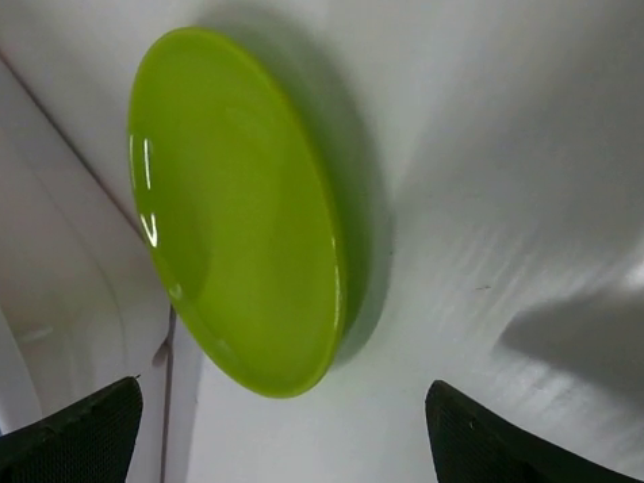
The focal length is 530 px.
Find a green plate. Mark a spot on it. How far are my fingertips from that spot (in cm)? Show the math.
Where the fingertips would meet: at (281, 386), depth ≈ 14.9 cm
Green plate: at (237, 227), depth ≈ 22.9 cm
Forward = object depth − fingertip depth = 22.9 − 14.9 = 8.0 cm
Right of the fingertips ≈ -2.2 cm
Down from the fingertips ≈ -5.8 cm
Straight-line distance = √(forward² + right² + down²) = √(8.0² + (-2.2)² + (-5.8)²) = 10.1 cm
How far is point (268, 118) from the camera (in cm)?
17.8
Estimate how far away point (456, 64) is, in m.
0.130
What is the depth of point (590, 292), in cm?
12.5
